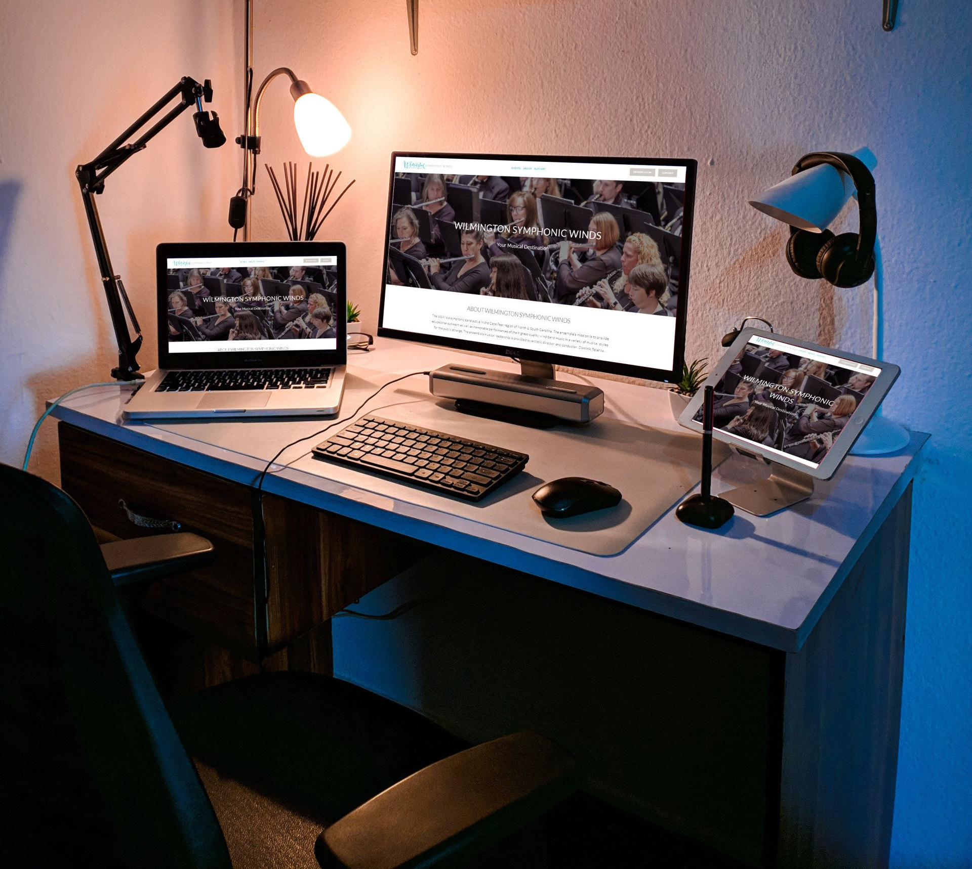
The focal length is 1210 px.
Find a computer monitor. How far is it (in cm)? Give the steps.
Position in the image: (559, 283)
Edges: (387, 256), (687, 283)
Size in the image = √((687 - 387)² + (283 - 256)²) = 301 px
Real size ≈ 47.4 cm
Distance = focal length × real size / size in the image = 1210 × 47.4 / 301 = 190.5 cm
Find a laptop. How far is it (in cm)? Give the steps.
Position in the image: (248, 331)
Edges: (123, 409), (345, 289)
Size in the image = √((345 - 123)² + (409 - 289)²) = 252 px
Real size ≈ 43.6 cm
Distance = focal length × real size / size in the image = 1210 × 43.6 / 252 = 209.3 cm
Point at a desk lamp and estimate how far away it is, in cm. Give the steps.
Position in the image: (837, 253)
Edges: (811, 154), (889, 450)
Size in the image = √((889 - 811)² + (450 - 154)²) = 306 px
Real size ≈ 44.0 cm
Distance = focal length × real size / size in the image = 1210 × 44.0 / 306 = 174.0 cm
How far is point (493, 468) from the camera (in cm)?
169.5
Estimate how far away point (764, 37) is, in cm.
192.2
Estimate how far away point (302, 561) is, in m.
1.829
